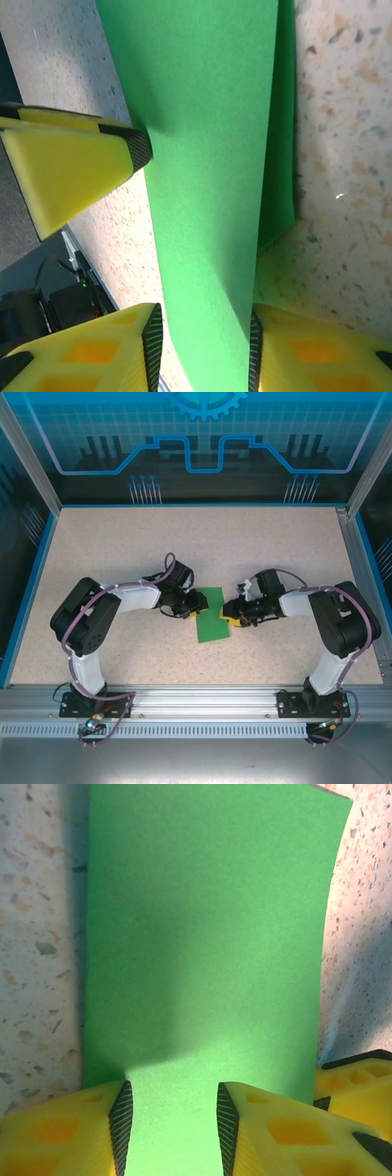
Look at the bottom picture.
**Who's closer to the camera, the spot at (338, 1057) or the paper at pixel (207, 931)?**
the paper at pixel (207, 931)

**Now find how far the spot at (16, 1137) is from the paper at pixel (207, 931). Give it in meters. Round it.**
roughly 0.07 m

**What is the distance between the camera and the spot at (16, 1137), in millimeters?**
roughly 58 mm

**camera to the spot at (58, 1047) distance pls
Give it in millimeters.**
roughly 74 mm

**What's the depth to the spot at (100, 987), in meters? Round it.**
roughly 0.07 m

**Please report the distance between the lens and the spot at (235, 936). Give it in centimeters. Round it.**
roughly 10 cm

